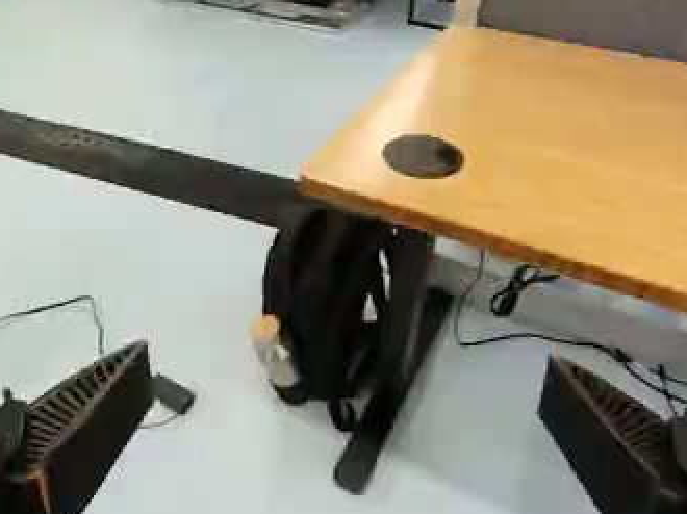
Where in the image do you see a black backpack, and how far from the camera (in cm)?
(323, 315), 95.8 cm

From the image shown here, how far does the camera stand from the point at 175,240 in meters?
1.496

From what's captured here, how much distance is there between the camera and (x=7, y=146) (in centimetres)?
188.4

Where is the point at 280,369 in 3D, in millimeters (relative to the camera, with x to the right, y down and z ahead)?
(-130, 228, 1011)

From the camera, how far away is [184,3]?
3319mm

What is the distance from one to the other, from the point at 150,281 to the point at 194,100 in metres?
1.141

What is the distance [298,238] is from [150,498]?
1.856 ft

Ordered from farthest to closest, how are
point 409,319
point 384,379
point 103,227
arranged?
point 103,227 > point 384,379 > point 409,319

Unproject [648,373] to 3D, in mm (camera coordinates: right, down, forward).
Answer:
(730, 279, 1180)

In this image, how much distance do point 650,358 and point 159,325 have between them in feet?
3.992

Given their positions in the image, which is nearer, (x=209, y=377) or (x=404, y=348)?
(x=404, y=348)

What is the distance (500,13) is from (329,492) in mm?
956

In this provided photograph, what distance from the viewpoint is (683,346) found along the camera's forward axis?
3.780 feet

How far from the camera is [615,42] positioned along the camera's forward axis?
85.3cm

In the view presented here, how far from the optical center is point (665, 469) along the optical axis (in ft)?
0.395

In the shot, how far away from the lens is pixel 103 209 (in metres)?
1.605

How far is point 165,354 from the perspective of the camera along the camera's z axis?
3.883 feet

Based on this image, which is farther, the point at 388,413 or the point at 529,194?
the point at 388,413
